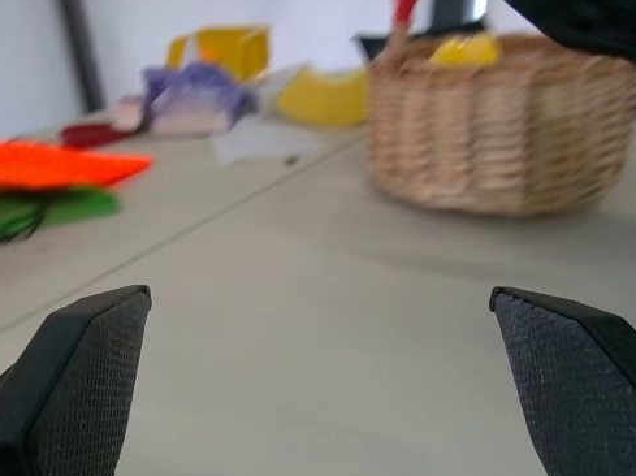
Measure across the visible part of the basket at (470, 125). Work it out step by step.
Real size ≈ 17.5 cm
Endpoints: (370, 125), (634, 125)
Apparent size = 634 - 370 = 264 px
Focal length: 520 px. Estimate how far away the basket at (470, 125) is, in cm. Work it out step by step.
Distance = focal length × real size / apparent size = 520 × 17.5 / 264 = 34.5 cm
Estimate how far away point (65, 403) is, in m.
0.065
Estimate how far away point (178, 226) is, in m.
0.392
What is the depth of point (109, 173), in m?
0.482
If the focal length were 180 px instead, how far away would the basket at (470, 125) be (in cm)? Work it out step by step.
Distance = focal length × real size / apparent size = 180 × 17.5 / 264 = 11.9 cm
